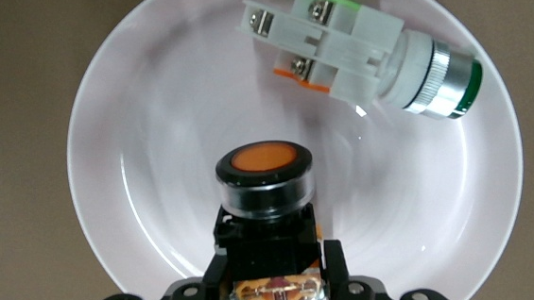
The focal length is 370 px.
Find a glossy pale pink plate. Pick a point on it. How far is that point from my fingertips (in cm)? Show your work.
Where the fingertips would meet: at (280, 258), depth ≈ 16.4 cm
Glossy pale pink plate: at (133, 143), depth ≈ 16.1 cm
Forward = object depth - fingertip depth = 16.1 - 16.4 = -0.3 cm
Right of the fingertips ≈ -6.5 cm
Down from the fingertips ≈ -5.2 cm
Total distance = √(forward² + right² + down²) = √((-0.3)² + (-6.5)² + (-5.2)²) = 8.3 cm
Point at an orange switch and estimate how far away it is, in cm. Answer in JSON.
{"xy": [264, 181], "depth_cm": 12.2}
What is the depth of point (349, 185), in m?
0.166
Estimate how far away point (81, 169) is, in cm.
15.3
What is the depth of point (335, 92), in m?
0.118
